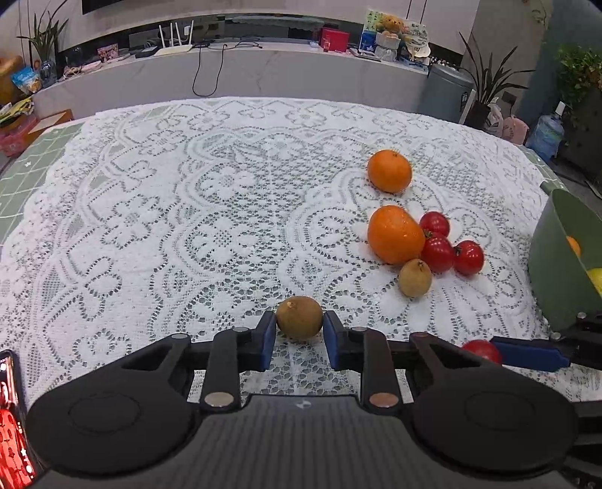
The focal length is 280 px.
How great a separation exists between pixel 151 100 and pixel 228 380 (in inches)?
63.30

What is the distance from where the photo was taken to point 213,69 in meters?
1.134

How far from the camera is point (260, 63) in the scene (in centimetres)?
115.2

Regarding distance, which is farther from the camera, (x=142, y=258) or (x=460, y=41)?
(x=460, y=41)

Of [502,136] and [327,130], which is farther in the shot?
[502,136]

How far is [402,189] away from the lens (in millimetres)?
267

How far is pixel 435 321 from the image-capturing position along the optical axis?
190 mm

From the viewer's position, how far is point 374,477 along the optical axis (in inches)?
1.47

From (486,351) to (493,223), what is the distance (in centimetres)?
21.3

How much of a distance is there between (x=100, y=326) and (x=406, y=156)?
38.0 cm

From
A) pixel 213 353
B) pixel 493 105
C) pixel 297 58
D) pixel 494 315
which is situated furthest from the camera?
pixel 493 105

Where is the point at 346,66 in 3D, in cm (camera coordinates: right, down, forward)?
(22.6, -95.5, 121.0)

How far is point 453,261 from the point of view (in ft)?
0.713

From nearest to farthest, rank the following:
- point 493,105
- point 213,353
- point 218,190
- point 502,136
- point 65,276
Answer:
point 213,353 → point 65,276 → point 218,190 → point 493,105 → point 502,136

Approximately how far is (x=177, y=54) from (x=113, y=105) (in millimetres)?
474

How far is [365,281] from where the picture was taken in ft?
0.677

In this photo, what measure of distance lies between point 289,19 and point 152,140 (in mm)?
1484

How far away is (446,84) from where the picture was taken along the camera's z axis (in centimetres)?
109.6

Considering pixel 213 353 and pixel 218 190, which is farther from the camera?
pixel 218 190

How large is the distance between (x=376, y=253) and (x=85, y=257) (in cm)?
24.3

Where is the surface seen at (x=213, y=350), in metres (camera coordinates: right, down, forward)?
(-0.030, 0.033, 0.088)

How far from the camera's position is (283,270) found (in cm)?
20.3

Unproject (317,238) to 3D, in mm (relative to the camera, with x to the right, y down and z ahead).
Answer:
(12, -11, 228)
